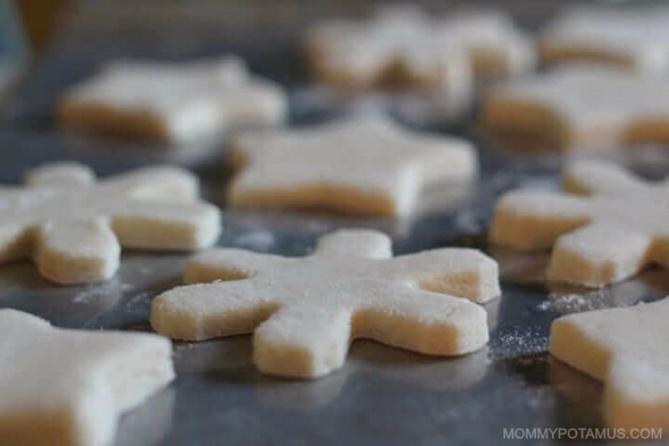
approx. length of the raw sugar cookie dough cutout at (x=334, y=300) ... 7.3 cm.
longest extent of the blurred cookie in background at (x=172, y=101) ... 6.9 cm.
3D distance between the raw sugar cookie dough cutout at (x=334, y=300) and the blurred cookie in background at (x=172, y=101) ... 17.8 cm.
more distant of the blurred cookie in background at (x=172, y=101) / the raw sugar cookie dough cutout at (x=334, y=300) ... The blurred cookie in background.
